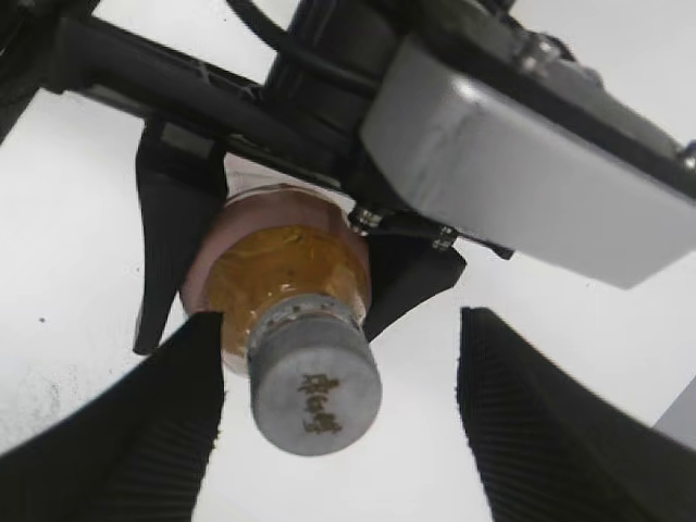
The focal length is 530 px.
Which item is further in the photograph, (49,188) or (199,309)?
(49,188)

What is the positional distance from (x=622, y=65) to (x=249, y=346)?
1.121ft

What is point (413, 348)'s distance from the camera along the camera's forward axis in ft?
1.27

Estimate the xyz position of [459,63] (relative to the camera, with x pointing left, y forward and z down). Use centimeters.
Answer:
(-1.6, 7.7, -2.5)

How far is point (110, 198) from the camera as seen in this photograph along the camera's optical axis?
302 millimetres

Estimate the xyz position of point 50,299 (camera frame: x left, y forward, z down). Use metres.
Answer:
(0.172, 0.309, 0.034)

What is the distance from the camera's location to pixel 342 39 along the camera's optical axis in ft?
0.42

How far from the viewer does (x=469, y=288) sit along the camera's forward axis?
384mm

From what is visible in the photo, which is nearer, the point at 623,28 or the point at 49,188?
the point at 49,188

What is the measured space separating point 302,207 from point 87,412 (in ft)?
0.30

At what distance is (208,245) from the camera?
0.505 ft

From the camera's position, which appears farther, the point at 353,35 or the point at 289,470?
the point at 289,470

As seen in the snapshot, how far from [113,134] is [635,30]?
33.4cm

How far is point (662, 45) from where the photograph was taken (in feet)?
1.20

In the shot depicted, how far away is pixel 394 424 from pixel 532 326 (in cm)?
12.9

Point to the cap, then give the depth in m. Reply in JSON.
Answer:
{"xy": [317, 393], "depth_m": 0.117}

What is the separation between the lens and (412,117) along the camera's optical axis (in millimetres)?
82

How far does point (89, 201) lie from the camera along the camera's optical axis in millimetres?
299
